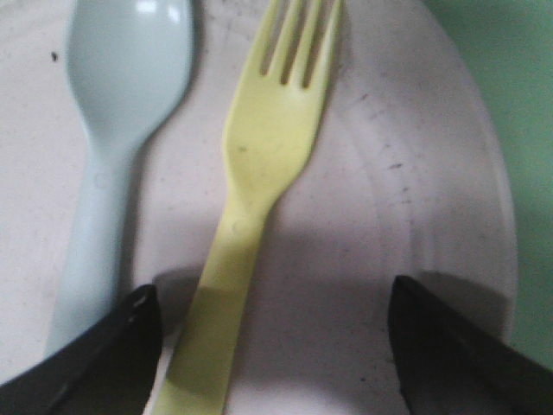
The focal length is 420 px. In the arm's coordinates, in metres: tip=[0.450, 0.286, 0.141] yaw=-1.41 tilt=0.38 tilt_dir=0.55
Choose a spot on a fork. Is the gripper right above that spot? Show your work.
Fork: at (273, 118)
Where the gripper would land: (288, 307)
Error right in the image ≈ -0.001 m
Error up in the image ≈ 0.054 m
Image right, in the arm's axes = (cos(yaw), sin(yaw)) = (cos(-1.41), sin(-1.41)) = (0.160, -0.987)
Image up, in the arm's axes = (-sin(yaw), cos(yaw)) = (0.987, 0.160)
Move = error right × image right + error up × image up = -0.001 × (0.160, -0.987) + 0.054 × (0.987, 0.160) = (0.053, 0.010) m
New position = tip + move = (0.450, 0.286) + (0.053, 0.010) = (0.503, 0.296) m
Distance to move = √(0.053² + 0.010²) = 0.054 m
Lined up (within 0.02 m)? 0.054 ≥ 0.02, so no
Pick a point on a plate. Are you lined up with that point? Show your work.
Plate: at (402, 192)
Where the gripper would land: (288, 307)
Error right in the image ≈ 0.033 m
Error up in the image ≈ 0.033 m
Image right, in the arm's axes = (cos(yaw), sin(yaw)) = (cos(-1.41), sin(-1.41)) = (0.160, -0.987)
Image up, in the arm's axes = (-sin(yaw), cos(yaw)) = (0.987, 0.160)
Move = error right × image right + error up × image up = 0.033 × (0.160, -0.987) + 0.033 × (0.987, 0.160) = (0.038, -0.027) m
New position = tip + move = (0.450, 0.286) + (0.038, -0.027) = (0.488, 0.259) m
Distance to move = √(0.038² + (-0.027)²) = 0.047 m
Lined up (within 0.02 m)? 0.047 ≥ 0.02, so no
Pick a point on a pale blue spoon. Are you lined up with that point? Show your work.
Pale blue spoon: at (130, 47)
Where the gripper would land: (288, 307)
Error right in the image ≈ -0.039 m
Error up in the image ≈ 0.074 m
Image right, in the arm's axes = (cos(yaw), sin(yaw)) = (cos(-1.41), sin(-1.41)) = (0.160, -0.987)
Image up, in the arm's axes = (-sin(yaw), cos(yaw)) = (0.987, 0.160)
Move = error right × image right + error up × image up = -0.039 × (0.160, -0.987) + 0.074 × (0.987, 0.160) = (0.067, 0.050) m
New position = tip + move = (0.450, 0.286) + (0.067, 0.050) = (0.517, 0.336) m
Distance to move = √(0.067² + 0.050²) = 0.084 m
Lined up (within 0.02 m)? 0.084 ≥ 0.02, so no
